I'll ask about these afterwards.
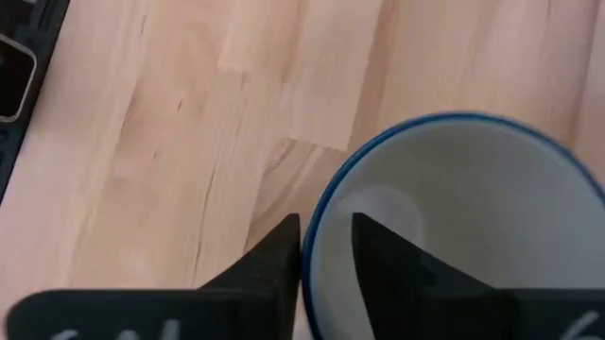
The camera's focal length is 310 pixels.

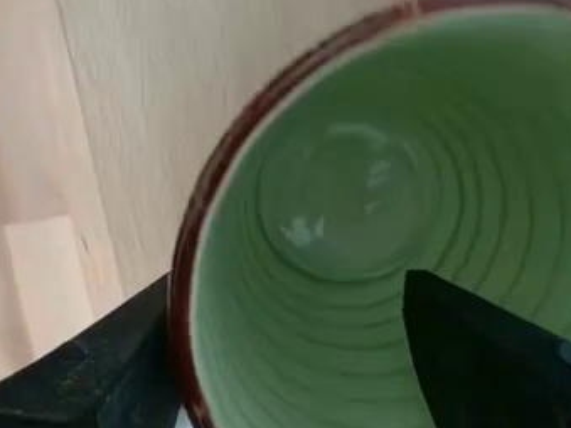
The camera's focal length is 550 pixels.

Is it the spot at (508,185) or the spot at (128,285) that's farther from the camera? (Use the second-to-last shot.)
The spot at (128,285).
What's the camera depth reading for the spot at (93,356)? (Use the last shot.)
The camera is 69 millimetres from the spot at (93,356).
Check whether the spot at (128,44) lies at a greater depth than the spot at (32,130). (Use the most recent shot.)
no
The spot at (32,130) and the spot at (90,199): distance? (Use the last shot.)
I'd say 51 millimetres.
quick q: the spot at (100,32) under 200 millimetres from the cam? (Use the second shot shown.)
yes
